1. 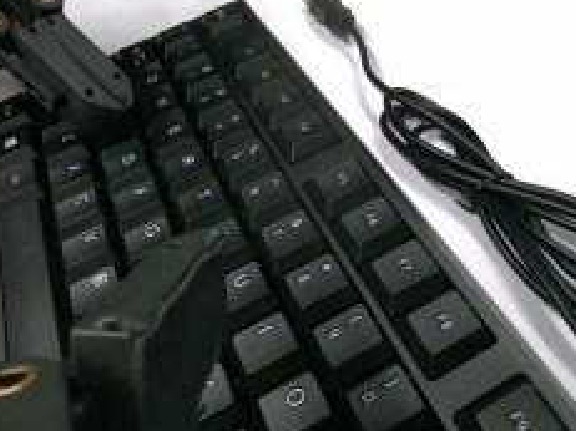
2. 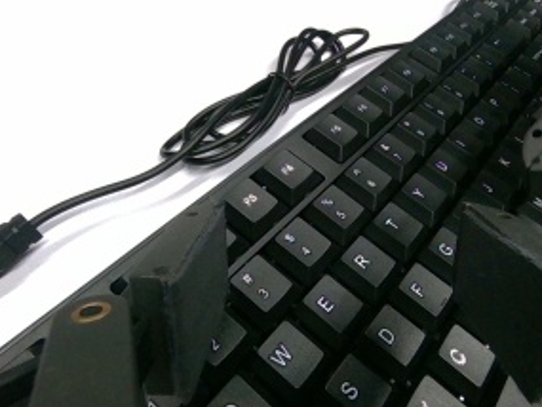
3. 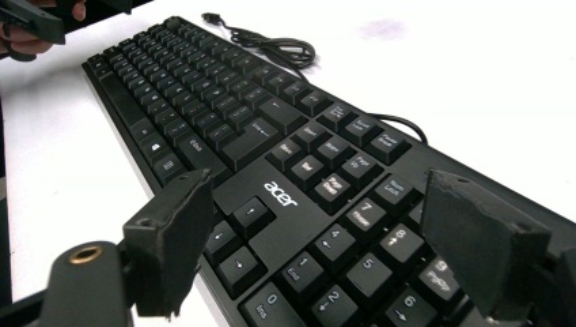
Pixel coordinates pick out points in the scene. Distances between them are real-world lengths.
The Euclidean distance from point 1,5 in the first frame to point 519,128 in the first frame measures 194 millimeters.
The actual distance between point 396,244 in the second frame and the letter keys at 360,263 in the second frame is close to 16 millimeters.
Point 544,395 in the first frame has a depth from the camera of 113 millimeters.
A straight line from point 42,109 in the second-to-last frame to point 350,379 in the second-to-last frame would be 164 millimeters long.
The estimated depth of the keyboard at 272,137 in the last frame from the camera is 180 millimeters.
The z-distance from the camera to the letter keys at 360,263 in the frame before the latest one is 127 millimeters.
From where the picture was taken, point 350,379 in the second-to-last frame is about 106 millimeters away.
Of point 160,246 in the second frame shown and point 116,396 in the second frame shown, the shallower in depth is point 116,396 in the second frame shown.
